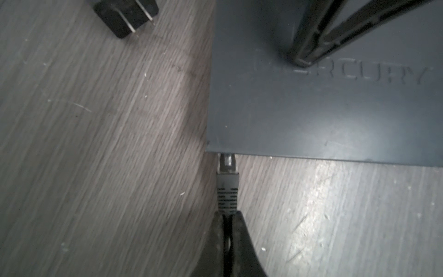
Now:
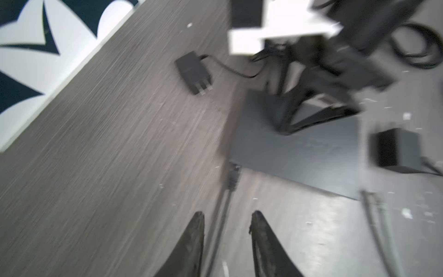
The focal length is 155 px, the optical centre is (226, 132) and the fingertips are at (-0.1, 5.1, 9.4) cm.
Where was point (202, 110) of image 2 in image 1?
[142, 73]
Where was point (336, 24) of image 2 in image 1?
out of view
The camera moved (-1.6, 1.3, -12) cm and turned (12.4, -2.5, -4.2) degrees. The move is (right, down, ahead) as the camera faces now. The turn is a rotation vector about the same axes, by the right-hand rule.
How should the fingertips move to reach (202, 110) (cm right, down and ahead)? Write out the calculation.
In image 1: (142, 73)
Lens distortion: small
With the camera's turn undone = (142, 73) rotated by (-12.4, 2.5, 4.2) degrees = (158, 105)
Shift in x = 158 - 202 = -44 px
Pixels from centre = 158 - 226 = -68 px
Depth = (focal length * move right - pixels from centre * move ahead) / shift = (155 * (-1.6) - (-68) * (-12)) / (-44) = (-248 - 816) / (-44) = -1064 / (-44) = 24.2 cm
Right of the camera ≈ -3.8 cm
Down from the camera ≈ -3.2 cm
Offset = (right, down, depth) - fingertips = (-3.8, -3.2, 24.2) - (-0.1, 5.1, 9.4) = (-3.7, -8.3, 14.8) cm
Between the fingers? no
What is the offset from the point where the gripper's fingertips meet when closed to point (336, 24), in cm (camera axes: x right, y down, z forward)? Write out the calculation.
In image 1: out of view, so can't triangulate
Depth ≈ 13.1 cm
Right of the camera ≈ 9.3 cm
Down from the camera ≈ -8.6 cm
Offset = (right, down, depth) - fingertips = (9.3, -8.6, 13.1) - (-0.1, 5.1, 9.4) = (9.4, -13.7, 3.7) cm
Between the fingers? no
